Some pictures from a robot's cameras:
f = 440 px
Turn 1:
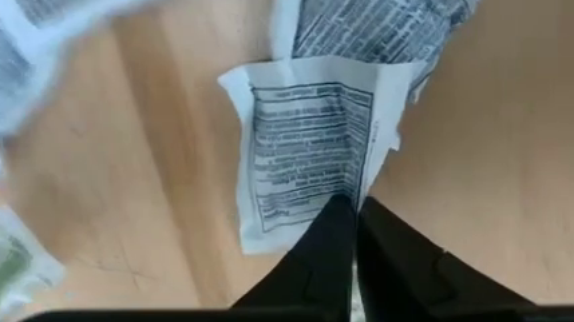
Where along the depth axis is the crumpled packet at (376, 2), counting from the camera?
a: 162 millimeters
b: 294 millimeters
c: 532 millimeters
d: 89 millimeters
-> d
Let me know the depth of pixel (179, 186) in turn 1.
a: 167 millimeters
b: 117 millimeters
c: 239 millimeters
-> b
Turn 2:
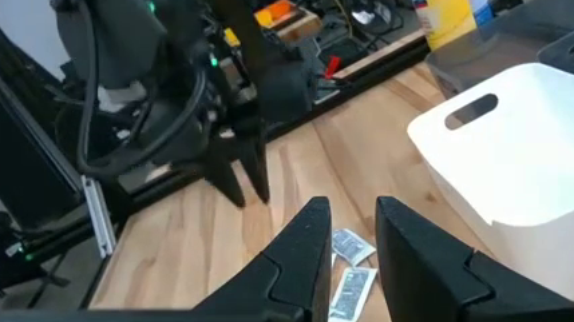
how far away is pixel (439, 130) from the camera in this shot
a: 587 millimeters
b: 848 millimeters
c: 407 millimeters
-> c
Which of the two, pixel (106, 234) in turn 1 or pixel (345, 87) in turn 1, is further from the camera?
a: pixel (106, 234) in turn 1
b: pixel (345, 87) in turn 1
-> a
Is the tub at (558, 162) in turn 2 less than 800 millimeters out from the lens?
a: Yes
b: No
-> a
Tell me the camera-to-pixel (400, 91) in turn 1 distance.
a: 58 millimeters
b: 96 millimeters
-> b
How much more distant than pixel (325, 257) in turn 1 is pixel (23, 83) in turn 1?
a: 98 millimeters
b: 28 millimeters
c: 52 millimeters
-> b
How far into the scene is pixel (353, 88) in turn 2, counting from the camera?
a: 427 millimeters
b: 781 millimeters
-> b
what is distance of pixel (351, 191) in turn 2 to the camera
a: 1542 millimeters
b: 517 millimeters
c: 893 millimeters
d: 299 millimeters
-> b
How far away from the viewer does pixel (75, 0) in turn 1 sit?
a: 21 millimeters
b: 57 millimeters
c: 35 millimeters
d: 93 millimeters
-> d
